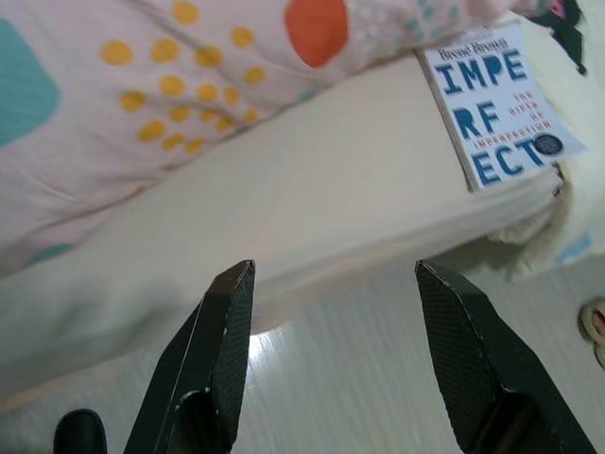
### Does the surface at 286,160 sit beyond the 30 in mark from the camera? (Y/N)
N

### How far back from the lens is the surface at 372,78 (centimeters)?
I'd estimate 42.1 cm.

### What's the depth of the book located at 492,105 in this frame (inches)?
It's about 18.7 in away.

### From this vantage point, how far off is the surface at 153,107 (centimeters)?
25.8 cm or so.

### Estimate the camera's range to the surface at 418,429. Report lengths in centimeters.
Maybe 84.2 cm.

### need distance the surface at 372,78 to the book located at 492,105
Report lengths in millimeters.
Approximately 166 mm.

